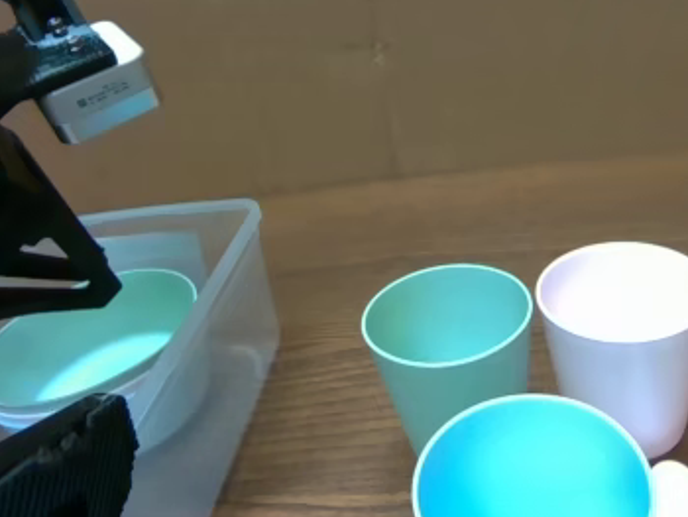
1. Can you tell how far the teal bowl located at (x=531, y=486) is from the camera, in centimeters?
24.2cm
2. Can you tell how far the teal cup located at (x=447, y=317) is from the camera, in centimeters?
33.1cm
3. What's the sideways correction so the jaws line up with the teal cup located at (x=447, y=317), in centimeters?
right by 0.9cm
4. Which way, and how far, should the hand shift sideways to be centered on the teal bowl located at (x=531, y=486), in centimeters?
right by 3.9cm
